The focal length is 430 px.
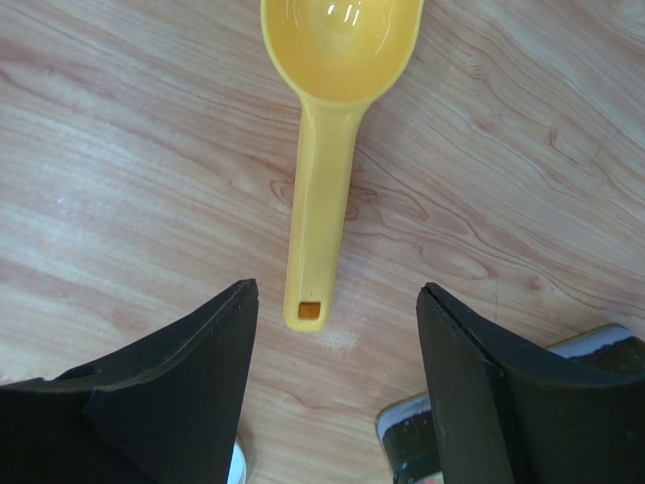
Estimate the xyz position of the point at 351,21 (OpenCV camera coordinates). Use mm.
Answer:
(12, -89, 174)

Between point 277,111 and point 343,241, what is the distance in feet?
0.24

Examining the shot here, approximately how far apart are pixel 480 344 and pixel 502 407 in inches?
0.74

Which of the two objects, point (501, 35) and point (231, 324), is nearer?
point (231, 324)

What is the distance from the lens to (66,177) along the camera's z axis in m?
0.20

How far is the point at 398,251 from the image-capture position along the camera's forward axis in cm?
23.2

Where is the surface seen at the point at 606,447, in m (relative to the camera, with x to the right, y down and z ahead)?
(0.032, 0.023, 0.048)

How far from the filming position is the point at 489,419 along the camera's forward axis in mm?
76

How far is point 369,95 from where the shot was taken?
16.6cm

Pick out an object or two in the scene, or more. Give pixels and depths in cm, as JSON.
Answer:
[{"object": "scoop", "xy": [331, 152], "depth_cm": 17.0}]

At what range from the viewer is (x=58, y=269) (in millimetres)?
214

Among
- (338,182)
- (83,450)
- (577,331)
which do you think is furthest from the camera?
(577,331)

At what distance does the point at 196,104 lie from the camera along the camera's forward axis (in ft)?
0.65

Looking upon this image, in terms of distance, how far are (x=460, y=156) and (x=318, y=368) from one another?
5.51 inches

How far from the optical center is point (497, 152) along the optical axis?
0.725 feet

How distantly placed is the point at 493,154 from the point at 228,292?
160mm

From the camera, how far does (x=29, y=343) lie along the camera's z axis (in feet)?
0.73

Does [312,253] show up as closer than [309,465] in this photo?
Yes
